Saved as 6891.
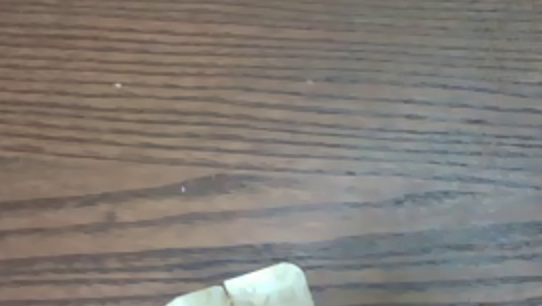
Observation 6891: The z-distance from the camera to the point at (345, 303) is 22 cm.
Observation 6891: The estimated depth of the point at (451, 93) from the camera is 23 cm.
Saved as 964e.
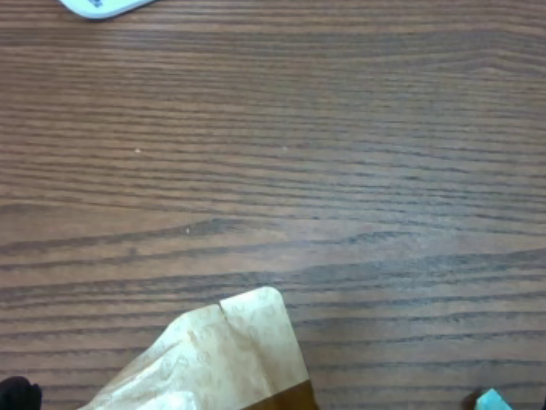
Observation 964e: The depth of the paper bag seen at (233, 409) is 19 cm.
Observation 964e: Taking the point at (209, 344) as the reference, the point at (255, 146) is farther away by 3 cm.
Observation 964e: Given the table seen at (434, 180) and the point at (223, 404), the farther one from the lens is the table seen at (434, 180).
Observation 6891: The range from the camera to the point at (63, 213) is 24 cm.
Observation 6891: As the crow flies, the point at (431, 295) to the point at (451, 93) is 7 cm.
